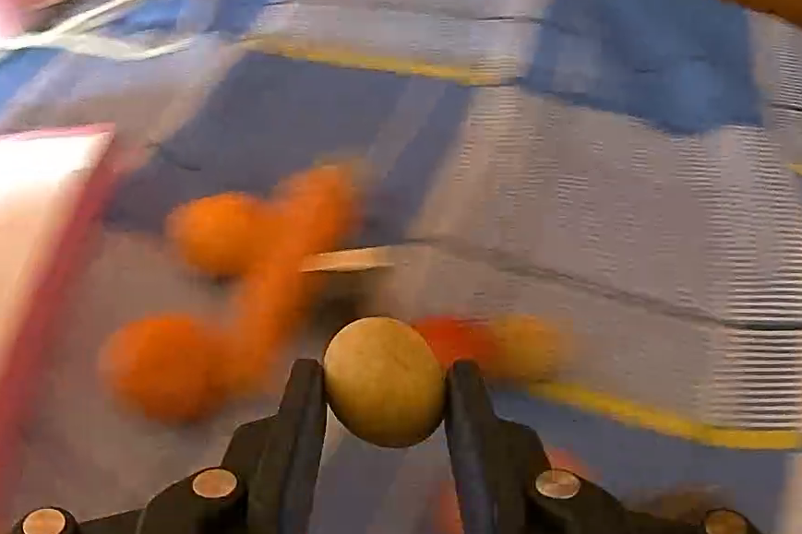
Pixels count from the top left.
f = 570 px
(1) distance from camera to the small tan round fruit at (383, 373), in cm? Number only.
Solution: 11.1
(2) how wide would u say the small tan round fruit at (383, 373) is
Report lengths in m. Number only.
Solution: 0.024
